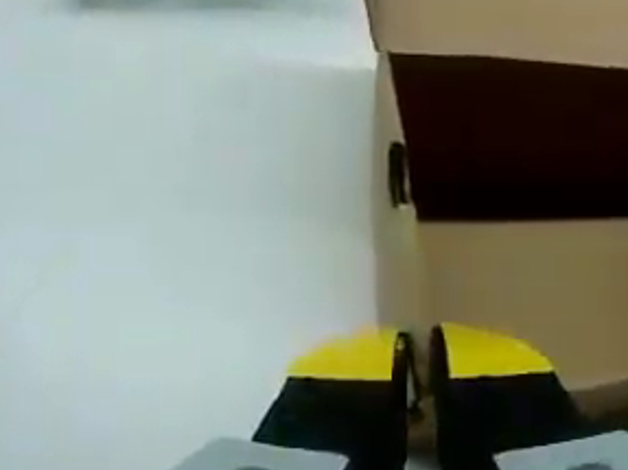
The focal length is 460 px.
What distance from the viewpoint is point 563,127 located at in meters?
0.211

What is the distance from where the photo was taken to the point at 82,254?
0.241m

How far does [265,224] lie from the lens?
0.255m

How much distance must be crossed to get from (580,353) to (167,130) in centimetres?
28.2

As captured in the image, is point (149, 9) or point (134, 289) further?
point (149, 9)

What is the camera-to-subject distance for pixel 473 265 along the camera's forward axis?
0.230 meters

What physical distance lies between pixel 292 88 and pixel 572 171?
0.203 m

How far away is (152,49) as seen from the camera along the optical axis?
0.365 meters

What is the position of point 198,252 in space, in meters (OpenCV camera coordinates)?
(-0.062, 0.011, 0.244)

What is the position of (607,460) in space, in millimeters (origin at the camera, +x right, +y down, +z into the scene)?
(43, 39, 57)

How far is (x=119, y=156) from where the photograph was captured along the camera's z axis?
28.7 centimetres

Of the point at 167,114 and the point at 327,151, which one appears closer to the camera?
the point at 327,151

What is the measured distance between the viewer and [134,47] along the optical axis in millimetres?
370

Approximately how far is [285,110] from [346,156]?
0.062 meters

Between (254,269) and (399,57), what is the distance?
0.126 m

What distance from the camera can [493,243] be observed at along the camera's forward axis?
23.6cm

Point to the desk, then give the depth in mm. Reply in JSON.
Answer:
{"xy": [20, 215], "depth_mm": 257}

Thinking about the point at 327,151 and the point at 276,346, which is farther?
the point at 327,151
